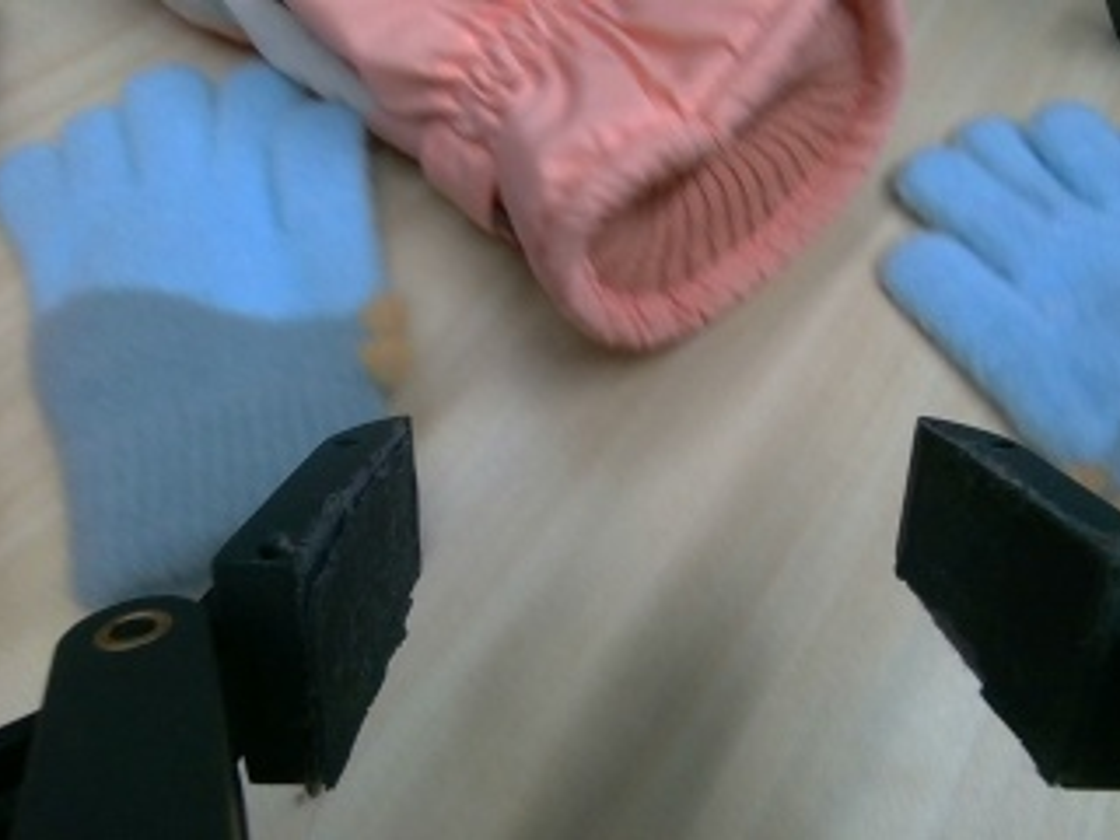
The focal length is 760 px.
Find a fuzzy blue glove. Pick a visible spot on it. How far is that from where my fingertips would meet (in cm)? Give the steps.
Where the fingertips would meet: at (664, 463), depth: about 11.2 cm
Fuzzy blue glove: at (183, 218), depth: about 15.8 cm
Ahead = object depth - fingertip depth = 15.8 - 11.2 = 4.6 cm
Right of the fingertips: about -9.6 cm
Down from the fingertips: about -4.9 cm
Straight-line distance = sqrt(ahead^2 + right^2 + down^2) = sqrt(4.6^2 + (-9.6)^2 + (-4.9)^2) = 11.7 cm
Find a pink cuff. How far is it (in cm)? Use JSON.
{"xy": [649, 131], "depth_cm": 12.1}
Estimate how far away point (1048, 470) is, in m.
0.081
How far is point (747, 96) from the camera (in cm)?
12.5
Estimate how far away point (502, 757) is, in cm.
12.3
